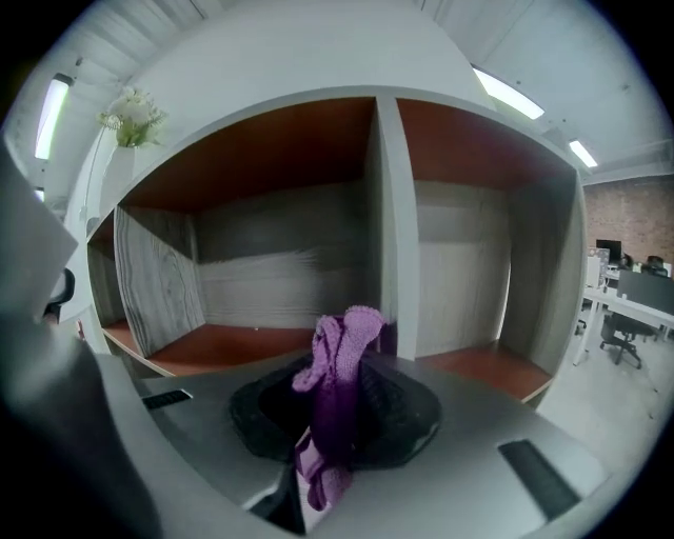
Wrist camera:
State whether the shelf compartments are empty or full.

empty

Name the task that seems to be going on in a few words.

wiping a shelf with a cloth

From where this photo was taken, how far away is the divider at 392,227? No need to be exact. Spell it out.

Eight centimetres.

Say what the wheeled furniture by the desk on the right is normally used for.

sitting at a desk

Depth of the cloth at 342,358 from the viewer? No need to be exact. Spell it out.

Nine centimetres.

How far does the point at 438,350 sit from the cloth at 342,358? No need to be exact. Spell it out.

Twenty-two centimetres.

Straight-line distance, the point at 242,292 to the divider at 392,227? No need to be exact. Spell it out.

Twenty-five centimetres.

